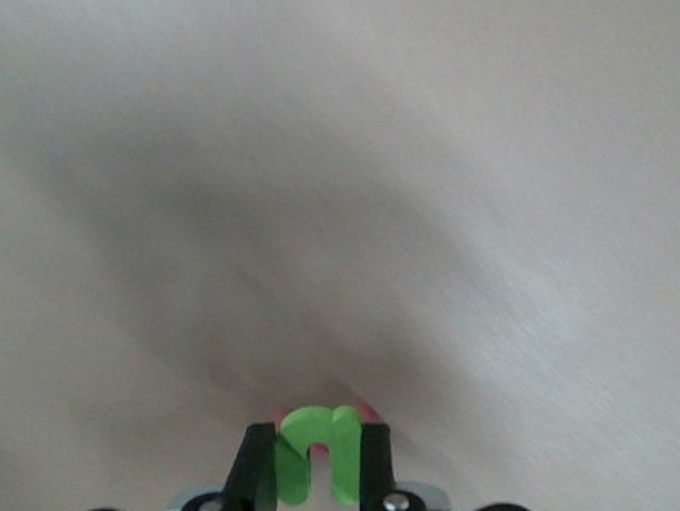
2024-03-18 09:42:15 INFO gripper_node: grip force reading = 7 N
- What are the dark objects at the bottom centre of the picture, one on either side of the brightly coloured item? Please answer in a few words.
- The gripper's black jaws
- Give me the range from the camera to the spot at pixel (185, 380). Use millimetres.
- Approx. 187 mm.
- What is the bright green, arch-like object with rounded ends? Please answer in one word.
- Letter
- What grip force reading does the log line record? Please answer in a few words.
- 7 N
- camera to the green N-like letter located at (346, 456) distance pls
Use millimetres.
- Approx. 155 mm.
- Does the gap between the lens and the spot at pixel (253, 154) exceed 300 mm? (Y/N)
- N.
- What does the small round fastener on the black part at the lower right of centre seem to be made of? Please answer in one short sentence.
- It seems to be made of metal.
